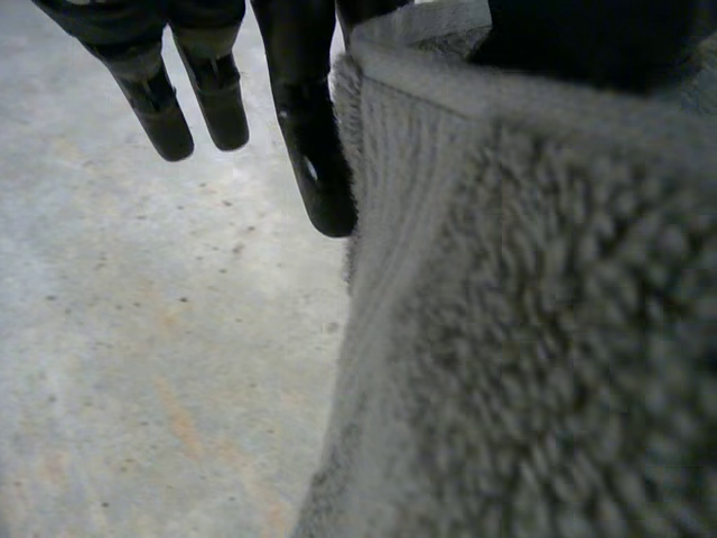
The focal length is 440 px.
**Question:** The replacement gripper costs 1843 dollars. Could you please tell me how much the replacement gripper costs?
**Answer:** The replacement gripper costs 1843 dollars.

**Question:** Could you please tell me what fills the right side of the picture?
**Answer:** It is a grey, fluffy piece of fabric that looks like a towel.

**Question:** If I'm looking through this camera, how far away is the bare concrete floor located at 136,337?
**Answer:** 55.5cm.

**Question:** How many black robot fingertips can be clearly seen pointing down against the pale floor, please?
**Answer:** Three fingertips

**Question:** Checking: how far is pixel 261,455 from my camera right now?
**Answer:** 54.0cm.

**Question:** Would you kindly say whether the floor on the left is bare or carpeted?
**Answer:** The floor there is bare, with a hard, speckled surface.

